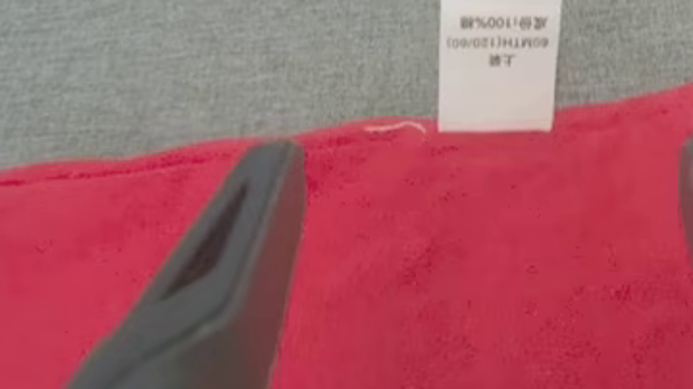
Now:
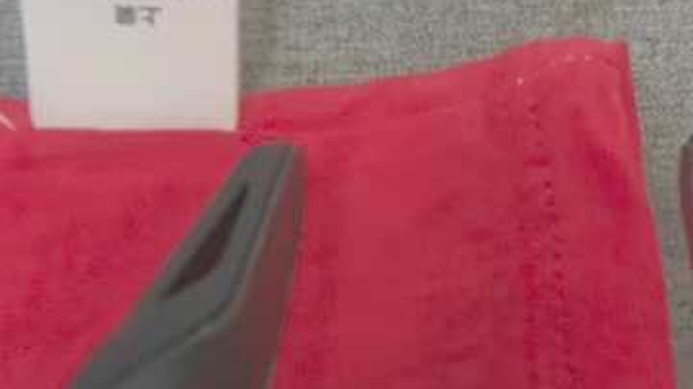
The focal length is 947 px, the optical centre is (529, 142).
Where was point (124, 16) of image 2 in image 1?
[494, 61]
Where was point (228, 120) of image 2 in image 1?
[547, 124]
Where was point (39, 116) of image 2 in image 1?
[442, 124]
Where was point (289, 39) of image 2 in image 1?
[567, 78]
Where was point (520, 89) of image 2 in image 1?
out of view
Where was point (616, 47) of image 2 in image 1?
out of view
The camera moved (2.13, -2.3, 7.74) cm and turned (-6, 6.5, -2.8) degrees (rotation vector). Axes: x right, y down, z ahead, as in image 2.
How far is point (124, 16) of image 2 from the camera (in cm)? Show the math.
Same point in image 1: (494, 61)
Lens distortion: small
Without the rotation = (494, 61) rotated by (6, -6.5, 2.8) degrees = (391, -46)
Disparity in x = 391 − 124 = 267 px
Pixels from centre = 391 − 529 = -138 px
Depth = (focal length × move right − pixels from centre × move ahead) ÷ disparity = (947 × 2.13 − (-138) × 7.74) ÷ 267 = (2017.11 − (-1068.12)) ÷ 267 = 3085.23 ÷ 267 = 11.6 cm
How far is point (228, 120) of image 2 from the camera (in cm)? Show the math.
Same point in image 1: (547, 124)
Lens distortion: small
Without the rotation = (547, 124) rotated by (6, -6.5, 2.8) degrees = (442, 22)
Disparity in x = 442 − 228 = 214 px
Pixels from centre = 442 − 529 = -87 px
Depth = (focal length × move right − pixels from centre × move ahead) ÷ disparity = (947 × 2.13 − (-87) × 7.74) ÷ 214 = (2017.11 − (-673.38)) ÷ 214 = 2690.49 ÷ 214 = 12.6 cm
